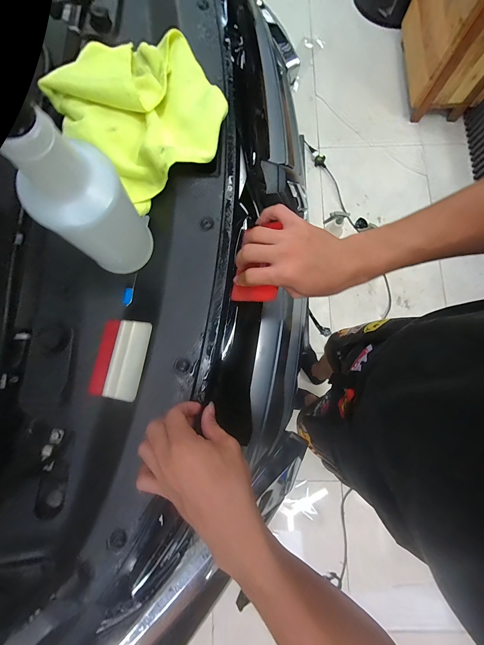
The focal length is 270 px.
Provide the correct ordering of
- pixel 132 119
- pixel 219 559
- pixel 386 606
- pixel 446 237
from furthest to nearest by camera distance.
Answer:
pixel 386 606
pixel 132 119
pixel 446 237
pixel 219 559

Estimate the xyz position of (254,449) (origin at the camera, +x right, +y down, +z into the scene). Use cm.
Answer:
(2.0, 20.0, 42.3)

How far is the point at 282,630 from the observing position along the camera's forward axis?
0.236m

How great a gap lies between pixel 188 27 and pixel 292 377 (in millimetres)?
625

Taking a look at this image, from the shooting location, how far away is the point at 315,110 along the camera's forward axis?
1.652 m

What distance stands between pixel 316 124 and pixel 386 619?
2461 millimetres

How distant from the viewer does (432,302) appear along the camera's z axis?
1.355m

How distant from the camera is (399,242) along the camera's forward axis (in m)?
0.288

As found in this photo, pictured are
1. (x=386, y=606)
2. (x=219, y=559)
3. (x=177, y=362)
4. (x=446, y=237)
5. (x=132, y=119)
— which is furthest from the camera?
(x=386, y=606)

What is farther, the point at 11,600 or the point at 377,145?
the point at 377,145

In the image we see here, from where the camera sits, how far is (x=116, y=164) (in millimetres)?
390

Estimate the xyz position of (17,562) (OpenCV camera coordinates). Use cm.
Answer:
(-24.8, 26.5, 29.8)

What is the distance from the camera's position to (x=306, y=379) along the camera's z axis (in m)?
1.367

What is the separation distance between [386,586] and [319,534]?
304mm

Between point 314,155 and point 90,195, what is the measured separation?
1668mm

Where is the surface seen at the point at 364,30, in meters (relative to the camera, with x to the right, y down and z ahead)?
(0.827, -1.979, 1.827)

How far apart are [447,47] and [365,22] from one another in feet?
3.129

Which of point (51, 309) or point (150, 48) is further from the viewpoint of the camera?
point (150, 48)

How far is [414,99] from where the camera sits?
1513 mm

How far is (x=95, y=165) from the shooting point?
0.245 m

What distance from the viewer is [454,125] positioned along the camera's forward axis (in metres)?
1.624

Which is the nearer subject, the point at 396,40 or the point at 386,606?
the point at 386,606

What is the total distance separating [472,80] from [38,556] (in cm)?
231.3
